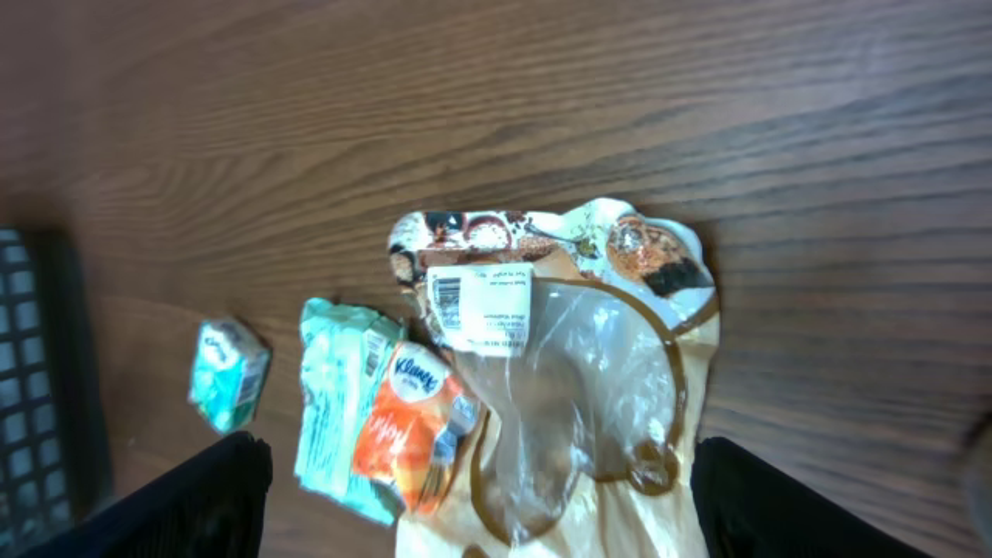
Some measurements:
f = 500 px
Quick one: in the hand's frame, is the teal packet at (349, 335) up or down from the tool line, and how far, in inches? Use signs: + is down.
3.2
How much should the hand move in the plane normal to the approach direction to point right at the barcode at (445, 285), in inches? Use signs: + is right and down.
-0.8, 1.0
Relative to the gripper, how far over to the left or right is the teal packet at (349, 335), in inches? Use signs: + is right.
-3.3
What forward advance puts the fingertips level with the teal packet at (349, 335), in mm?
178
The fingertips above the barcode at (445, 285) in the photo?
nope
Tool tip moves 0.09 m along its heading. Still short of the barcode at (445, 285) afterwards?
yep
